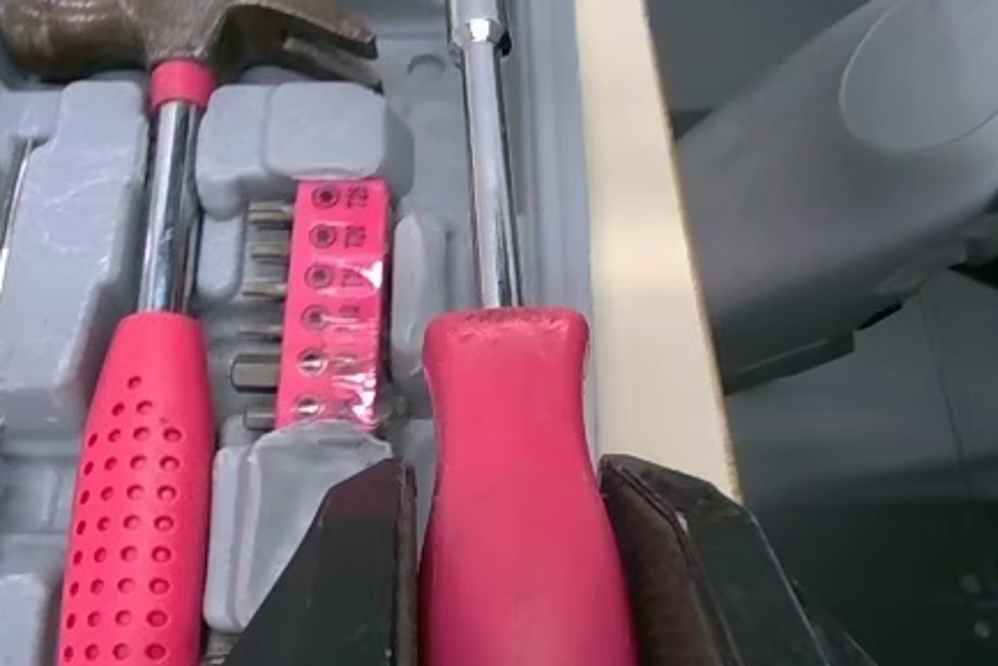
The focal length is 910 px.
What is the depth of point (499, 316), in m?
0.095
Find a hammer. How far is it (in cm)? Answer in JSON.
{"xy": [153, 19], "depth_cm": 16.7}
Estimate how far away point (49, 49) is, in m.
0.170
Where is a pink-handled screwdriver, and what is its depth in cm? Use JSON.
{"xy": [531, 651], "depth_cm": 7.1}
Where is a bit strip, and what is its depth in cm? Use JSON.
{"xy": [339, 296], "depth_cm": 14.7}
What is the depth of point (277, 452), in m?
0.137
